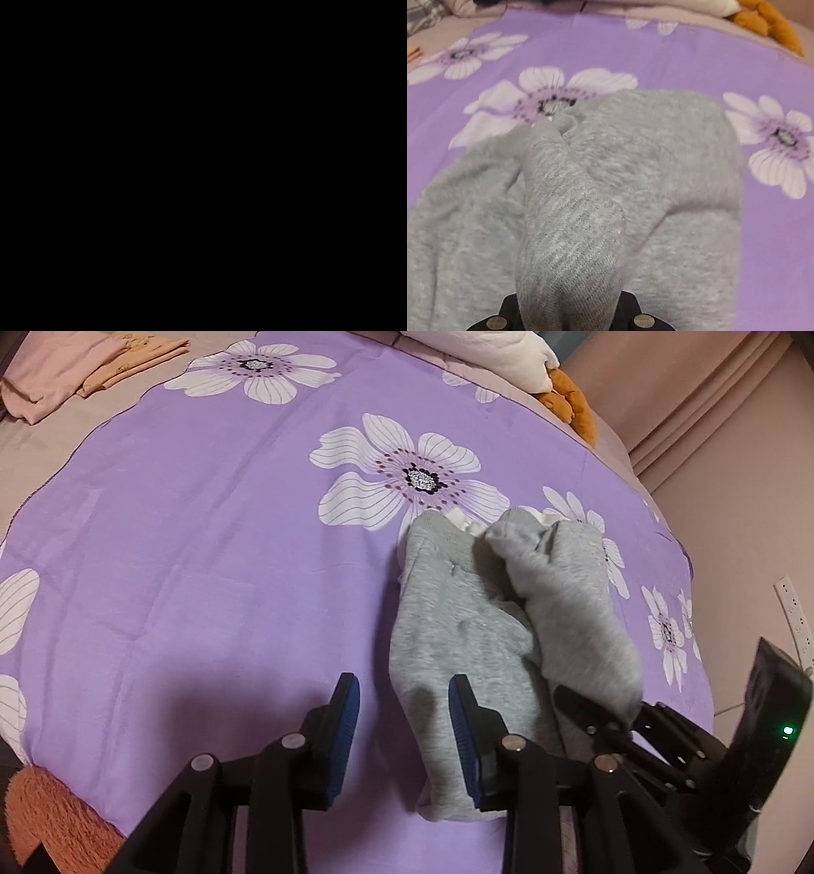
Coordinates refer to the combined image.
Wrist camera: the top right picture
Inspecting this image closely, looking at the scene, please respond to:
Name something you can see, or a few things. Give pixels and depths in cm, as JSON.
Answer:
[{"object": "grey garment", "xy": [569, 209], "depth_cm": 8.3}]

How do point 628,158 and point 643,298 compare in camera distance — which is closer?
point 643,298

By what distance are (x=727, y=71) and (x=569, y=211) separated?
0.501 m

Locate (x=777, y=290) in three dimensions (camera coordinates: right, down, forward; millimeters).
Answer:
(141, 93, 172)

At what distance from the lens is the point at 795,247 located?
20.4 centimetres

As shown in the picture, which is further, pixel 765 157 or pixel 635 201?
pixel 765 157

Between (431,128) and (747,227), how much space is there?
0.354m

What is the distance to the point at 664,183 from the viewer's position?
133 millimetres

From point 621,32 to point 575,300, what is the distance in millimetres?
583

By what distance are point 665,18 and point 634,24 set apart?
0.075 metres

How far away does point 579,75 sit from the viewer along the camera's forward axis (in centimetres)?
38.7

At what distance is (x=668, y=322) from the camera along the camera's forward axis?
0.101 m

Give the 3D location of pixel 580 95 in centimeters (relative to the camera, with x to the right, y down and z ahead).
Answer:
(-3.7, -9.2, 34.2)

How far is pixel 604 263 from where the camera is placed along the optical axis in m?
0.072

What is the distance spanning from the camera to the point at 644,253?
121 mm

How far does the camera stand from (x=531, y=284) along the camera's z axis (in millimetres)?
69

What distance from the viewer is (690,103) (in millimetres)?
173

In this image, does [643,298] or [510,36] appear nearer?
[643,298]
